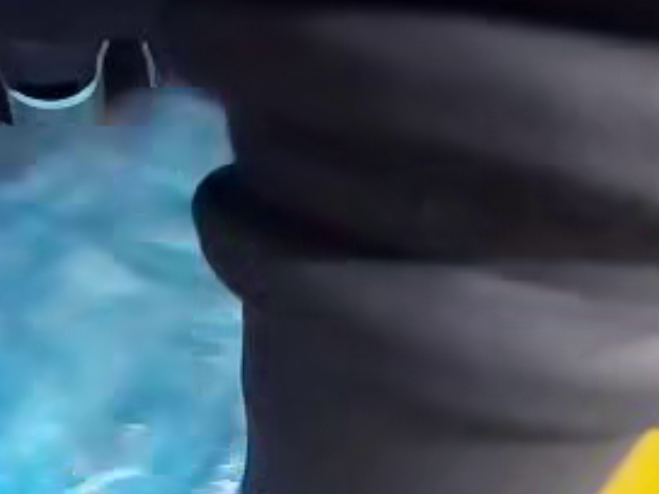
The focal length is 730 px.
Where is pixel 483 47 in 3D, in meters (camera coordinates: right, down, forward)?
(0.010, -0.013, 0.054)

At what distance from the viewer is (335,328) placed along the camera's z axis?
6.4cm

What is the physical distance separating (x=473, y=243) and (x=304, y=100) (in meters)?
0.02

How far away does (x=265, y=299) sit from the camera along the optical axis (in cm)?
6.5

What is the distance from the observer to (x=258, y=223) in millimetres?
66

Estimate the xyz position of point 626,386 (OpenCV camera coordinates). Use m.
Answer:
(0.025, 0.012, 0.068)

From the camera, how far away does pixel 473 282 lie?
6.2 centimetres

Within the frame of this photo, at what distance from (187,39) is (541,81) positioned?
0.095 feet

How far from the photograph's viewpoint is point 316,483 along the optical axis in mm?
76

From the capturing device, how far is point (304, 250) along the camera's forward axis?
64 mm

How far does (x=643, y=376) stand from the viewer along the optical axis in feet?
0.22

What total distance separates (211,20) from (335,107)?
0.01 meters

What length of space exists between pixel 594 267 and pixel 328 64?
0.086 feet

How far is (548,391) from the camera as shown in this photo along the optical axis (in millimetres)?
66

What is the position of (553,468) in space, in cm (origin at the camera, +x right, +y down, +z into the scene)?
(2.2, 2.2, 7.5)

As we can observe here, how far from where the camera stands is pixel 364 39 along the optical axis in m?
0.06
